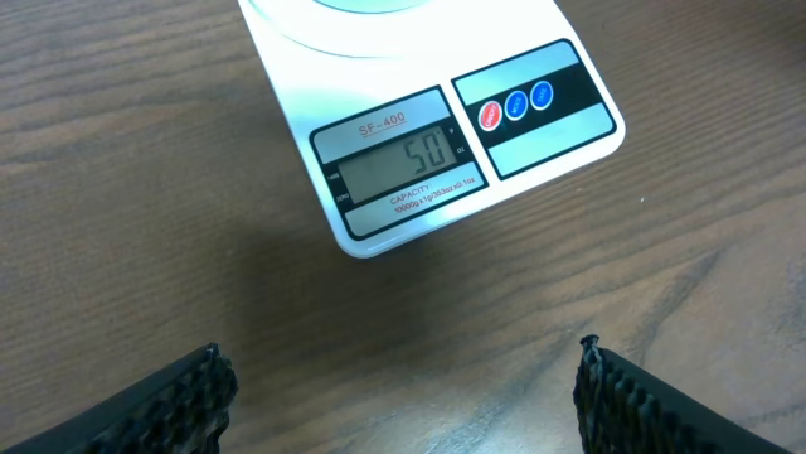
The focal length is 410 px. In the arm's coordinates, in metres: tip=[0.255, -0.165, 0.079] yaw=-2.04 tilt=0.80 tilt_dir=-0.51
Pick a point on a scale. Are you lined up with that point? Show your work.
Scale: pixel (448, 106)
Spot straight below the gripper: (394, 372)
Offset right in the image ≈ 0.024 m
Offset up in the image ≈ 0.120 m
Image right, in the arm's axes = (cos(yaw), sin(yaw)) = (cos(-2.04), sin(-2.04)) = (-0.452, -0.892)
Image up, in the arm's axes = (-sin(yaw), cos(yaw)) = (0.892, -0.452)
Move = offset right · image right + offset up · image up = 0.024 · (-0.452, -0.892) + 0.120 · (0.892, -0.452) = (0.096, -0.076) m
Goal = tip + move = (0.255, -0.165) + (0.096, -0.076) = (0.351, -0.241) m
Distance to move = √(0.096² + (-0.076)²) = 0.122 m
Lined up (within 0.02 m)? 0.122 ≥ 0.02, so no
